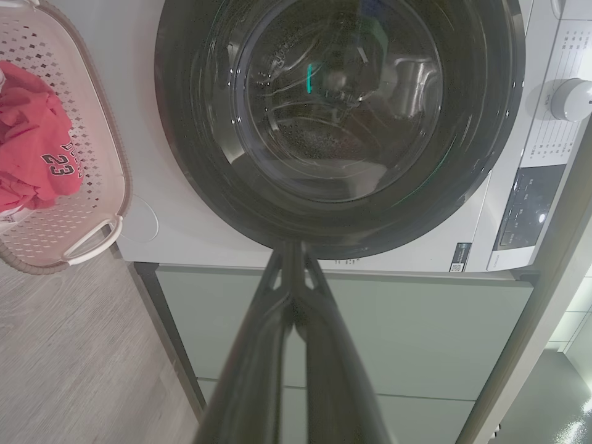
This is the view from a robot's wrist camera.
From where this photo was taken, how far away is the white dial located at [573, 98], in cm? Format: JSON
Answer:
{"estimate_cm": 39.9}
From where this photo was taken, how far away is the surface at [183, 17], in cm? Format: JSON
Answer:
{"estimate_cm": 39.4}
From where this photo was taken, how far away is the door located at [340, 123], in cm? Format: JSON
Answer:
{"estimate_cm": 48.7}
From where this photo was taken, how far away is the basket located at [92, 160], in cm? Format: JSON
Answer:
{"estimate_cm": 49.3}
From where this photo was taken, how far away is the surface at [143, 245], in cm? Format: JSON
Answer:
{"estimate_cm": 64.1}
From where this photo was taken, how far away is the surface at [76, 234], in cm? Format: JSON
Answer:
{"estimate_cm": 44.1}
